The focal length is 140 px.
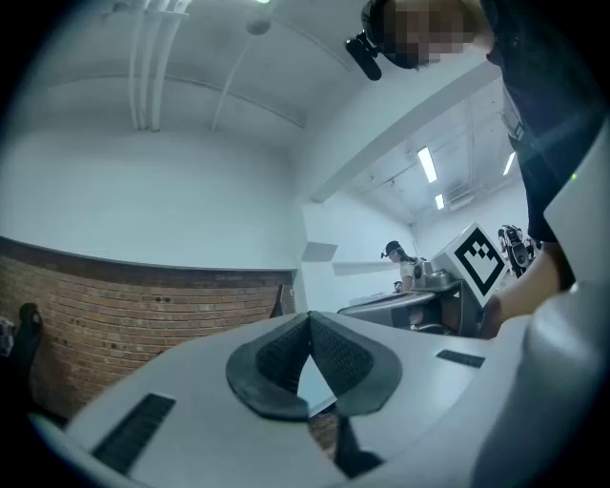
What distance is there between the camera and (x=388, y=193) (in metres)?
3.124

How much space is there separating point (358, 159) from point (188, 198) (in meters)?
1.472

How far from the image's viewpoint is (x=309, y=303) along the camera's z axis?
122.9 centimetres

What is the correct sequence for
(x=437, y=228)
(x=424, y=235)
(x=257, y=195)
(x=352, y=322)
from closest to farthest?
1. (x=352, y=322)
2. (x=257, y=195)
3. (x=437, y=228)
4. (x=424, y=235)

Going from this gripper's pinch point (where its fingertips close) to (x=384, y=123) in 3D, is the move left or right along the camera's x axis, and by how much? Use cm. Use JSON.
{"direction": "right", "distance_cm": 59.1}

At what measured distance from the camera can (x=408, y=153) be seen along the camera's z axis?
2051 millimetres

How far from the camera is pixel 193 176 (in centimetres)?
101.3

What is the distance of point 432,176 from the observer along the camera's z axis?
2195 mm

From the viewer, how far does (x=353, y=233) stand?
2156 mm

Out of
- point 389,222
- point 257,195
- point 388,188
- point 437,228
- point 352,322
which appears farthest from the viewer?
point 437,228

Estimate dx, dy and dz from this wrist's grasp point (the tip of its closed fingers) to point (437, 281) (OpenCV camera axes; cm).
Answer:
(12.6, -1.5, 0.3)

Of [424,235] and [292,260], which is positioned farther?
[424,235]

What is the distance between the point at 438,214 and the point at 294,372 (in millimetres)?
6042

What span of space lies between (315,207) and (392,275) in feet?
8.246

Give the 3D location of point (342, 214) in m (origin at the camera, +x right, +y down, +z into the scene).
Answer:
(0.569, -0.456, 2.181)

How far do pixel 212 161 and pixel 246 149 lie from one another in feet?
1.715

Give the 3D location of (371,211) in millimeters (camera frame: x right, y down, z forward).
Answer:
(1439, -731, 2978)

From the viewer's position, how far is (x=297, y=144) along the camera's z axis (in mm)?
1750

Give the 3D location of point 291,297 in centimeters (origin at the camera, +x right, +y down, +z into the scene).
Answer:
(-15.0, 53.2, 135.5)

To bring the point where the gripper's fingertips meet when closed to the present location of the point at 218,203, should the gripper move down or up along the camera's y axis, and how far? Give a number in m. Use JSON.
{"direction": "up", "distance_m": 0.403}

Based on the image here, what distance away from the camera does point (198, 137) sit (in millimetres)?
1146

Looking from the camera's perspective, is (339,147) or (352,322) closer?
(352,322)

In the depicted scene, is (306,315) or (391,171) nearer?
(306,315)

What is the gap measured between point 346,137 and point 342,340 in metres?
1.517

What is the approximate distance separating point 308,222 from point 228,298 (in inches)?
38.16

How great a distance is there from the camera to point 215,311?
36.55 inches

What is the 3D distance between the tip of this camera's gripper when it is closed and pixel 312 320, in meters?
0.010
